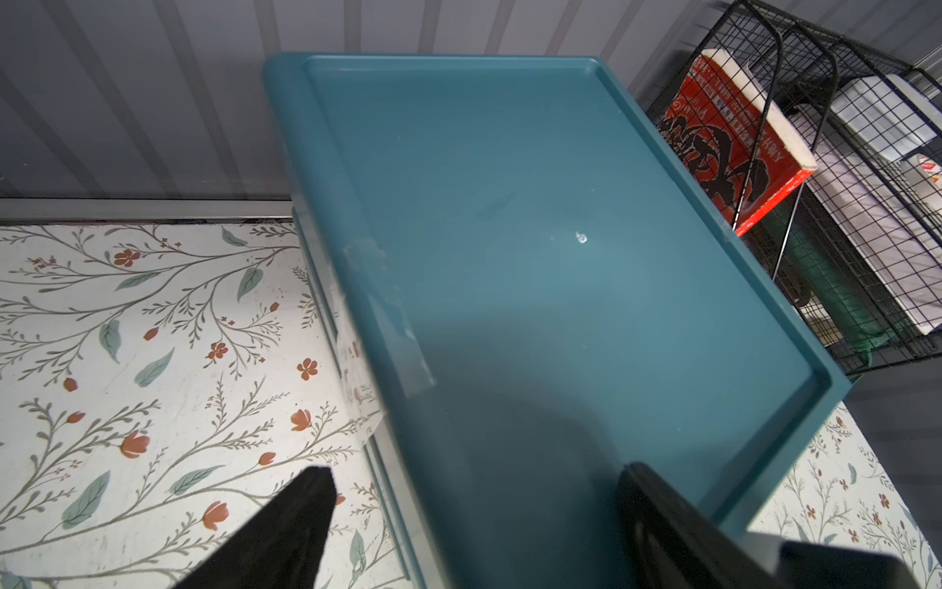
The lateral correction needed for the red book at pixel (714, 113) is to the right.
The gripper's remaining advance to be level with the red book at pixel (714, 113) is 10.9 in.
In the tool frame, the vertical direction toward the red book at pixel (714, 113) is up.
